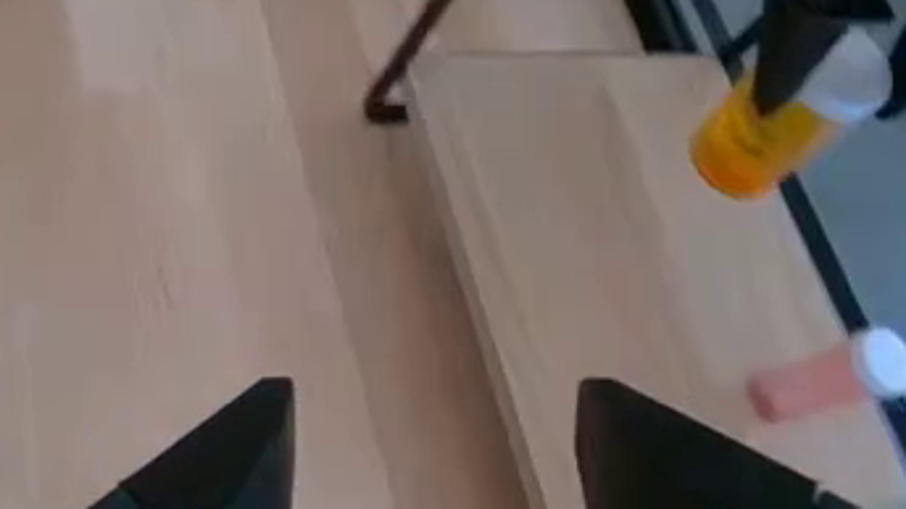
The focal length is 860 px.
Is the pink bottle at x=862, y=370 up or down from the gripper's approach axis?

down

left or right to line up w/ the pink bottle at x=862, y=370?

right

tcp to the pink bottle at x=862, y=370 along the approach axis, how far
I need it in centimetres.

roughly 20.1 centimetres

